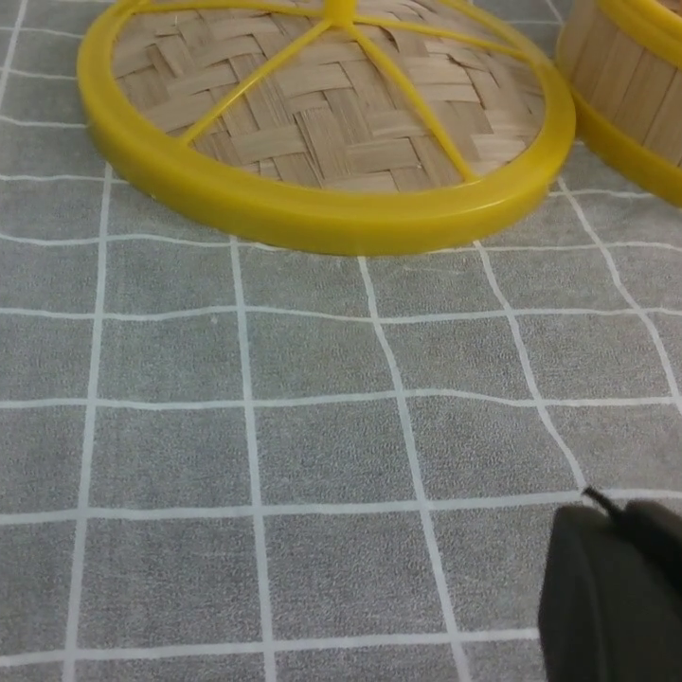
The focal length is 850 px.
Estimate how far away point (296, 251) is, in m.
0.312
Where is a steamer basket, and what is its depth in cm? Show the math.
Pixel: (341, 126)
Edges: (90, 127), (574, 127)
Apparent span = 574 − 90 = 484 px
True span ≈ 20.0 cm
Distance from the camera = focal length × true span / apparent span = 850 × 20.0 / 484 = 35.1 cm
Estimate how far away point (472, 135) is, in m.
0.341
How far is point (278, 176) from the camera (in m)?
0.314
